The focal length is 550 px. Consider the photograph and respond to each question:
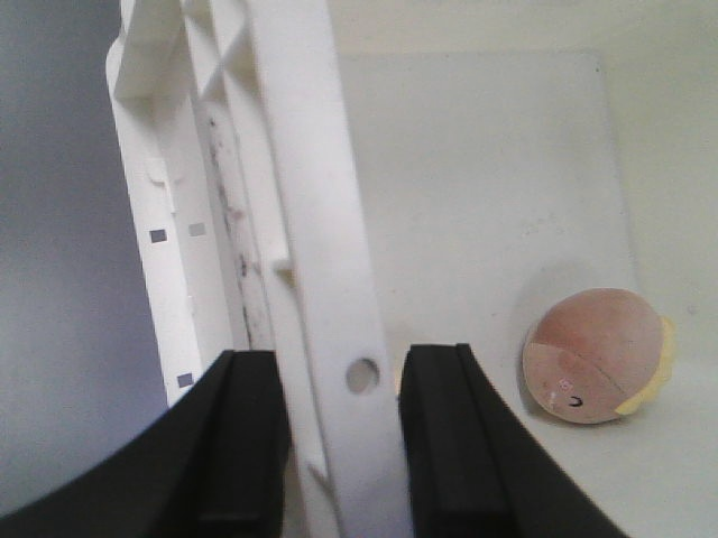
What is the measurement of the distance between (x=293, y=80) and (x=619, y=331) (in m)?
0.30

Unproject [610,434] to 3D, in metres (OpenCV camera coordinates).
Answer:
(0.153, 0.110, 0.324)

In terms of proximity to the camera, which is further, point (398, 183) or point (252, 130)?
point (398, 183)

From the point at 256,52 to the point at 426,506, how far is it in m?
0.07

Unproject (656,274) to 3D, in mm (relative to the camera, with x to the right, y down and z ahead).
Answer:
(228, 22, 410)

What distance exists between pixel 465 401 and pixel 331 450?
2.3cm

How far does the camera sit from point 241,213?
0.12 m

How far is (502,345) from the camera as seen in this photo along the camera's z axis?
37.2 centimetres

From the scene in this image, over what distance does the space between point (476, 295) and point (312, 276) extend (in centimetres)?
31.0

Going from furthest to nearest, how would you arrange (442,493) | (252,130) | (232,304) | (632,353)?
1. (632,353)
2. (232,304)
3. (252,130)
4. (442,493)

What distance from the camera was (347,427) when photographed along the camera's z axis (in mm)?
81

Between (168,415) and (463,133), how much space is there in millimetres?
329

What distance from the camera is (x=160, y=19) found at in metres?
0.19

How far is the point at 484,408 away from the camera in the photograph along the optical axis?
0.09m

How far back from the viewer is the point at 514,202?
39.3 centimetres

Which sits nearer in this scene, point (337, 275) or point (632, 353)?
point (337, 275)

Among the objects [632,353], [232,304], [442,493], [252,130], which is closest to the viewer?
[442,493]

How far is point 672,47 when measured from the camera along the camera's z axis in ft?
1.22

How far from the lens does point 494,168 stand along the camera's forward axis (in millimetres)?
387

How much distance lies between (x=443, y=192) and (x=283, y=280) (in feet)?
0.92

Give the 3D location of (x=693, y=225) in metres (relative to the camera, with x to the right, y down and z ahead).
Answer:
(0.239, -0.013, 0.383)

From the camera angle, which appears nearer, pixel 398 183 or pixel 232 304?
pixel 232 304

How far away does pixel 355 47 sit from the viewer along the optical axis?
0.35 metres
